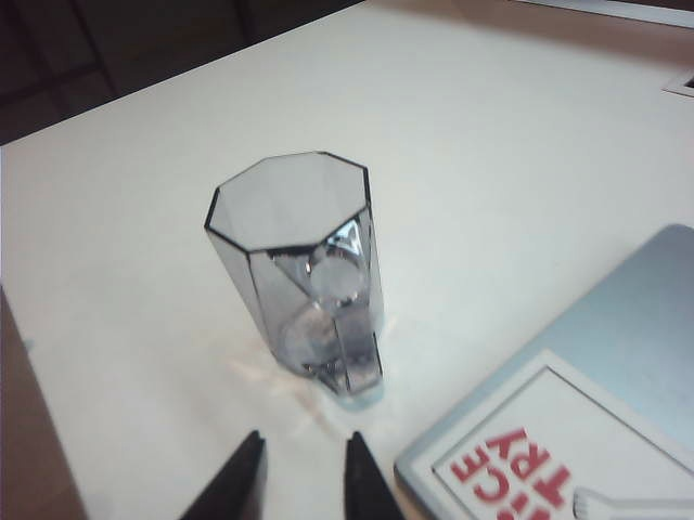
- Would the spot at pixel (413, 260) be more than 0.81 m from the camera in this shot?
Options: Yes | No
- No
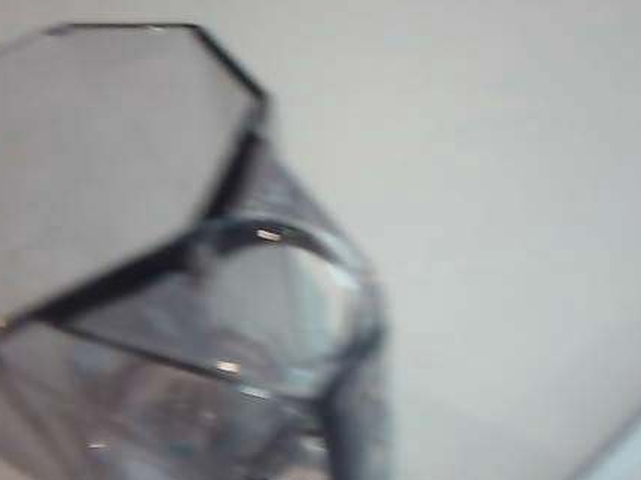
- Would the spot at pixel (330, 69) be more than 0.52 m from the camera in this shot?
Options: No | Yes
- No
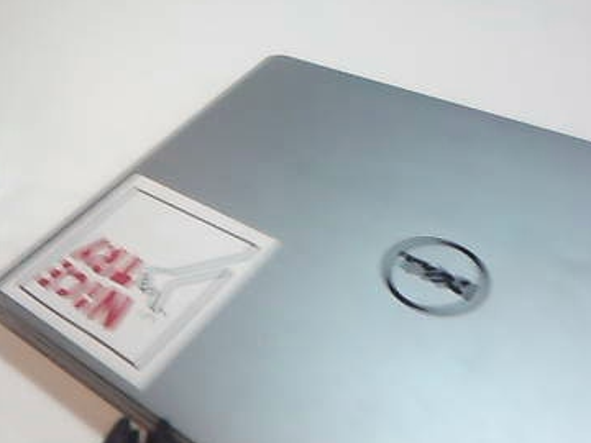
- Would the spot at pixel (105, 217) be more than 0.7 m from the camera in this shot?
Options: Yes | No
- No
